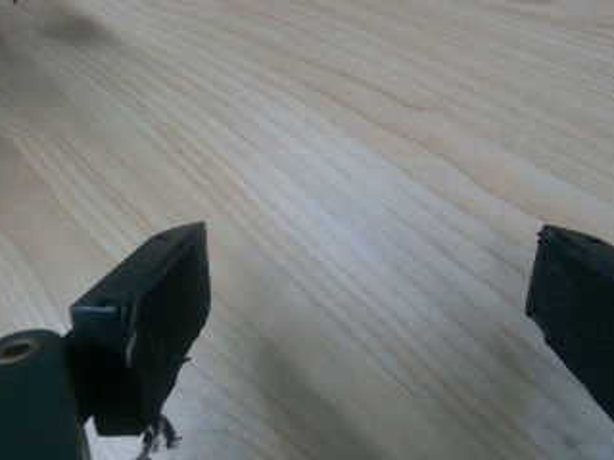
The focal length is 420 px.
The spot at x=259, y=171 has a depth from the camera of 15.4 cm.
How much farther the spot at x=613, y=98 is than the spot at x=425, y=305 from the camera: 3.2 cm.
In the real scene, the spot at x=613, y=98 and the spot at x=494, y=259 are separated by 8.7 cm, point to point.
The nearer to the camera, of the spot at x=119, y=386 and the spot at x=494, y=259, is the spot at x=119, y=386.
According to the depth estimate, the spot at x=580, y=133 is 14.3 cm from the camera.
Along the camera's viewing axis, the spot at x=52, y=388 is 5.4 cm out.
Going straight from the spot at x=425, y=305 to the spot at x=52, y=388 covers 9.1 cm.
